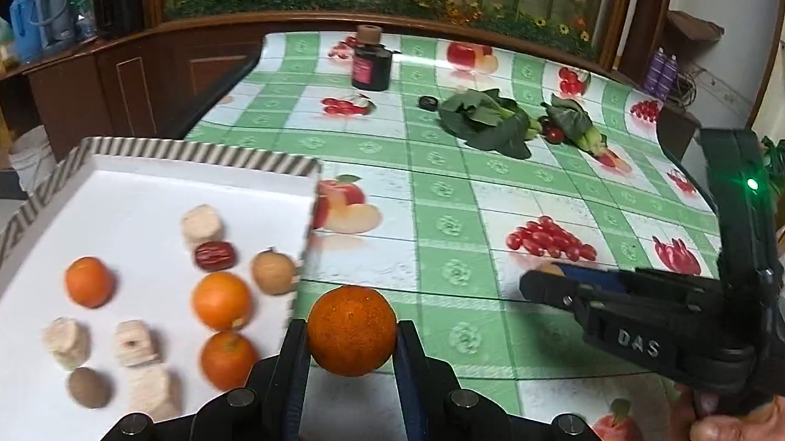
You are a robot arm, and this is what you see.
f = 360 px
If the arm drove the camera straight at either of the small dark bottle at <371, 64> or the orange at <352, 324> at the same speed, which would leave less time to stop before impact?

the orange

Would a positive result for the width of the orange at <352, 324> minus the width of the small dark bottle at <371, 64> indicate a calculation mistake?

yes

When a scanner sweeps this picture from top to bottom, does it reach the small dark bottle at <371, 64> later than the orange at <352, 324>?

no

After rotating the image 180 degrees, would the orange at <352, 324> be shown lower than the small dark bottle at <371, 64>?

no

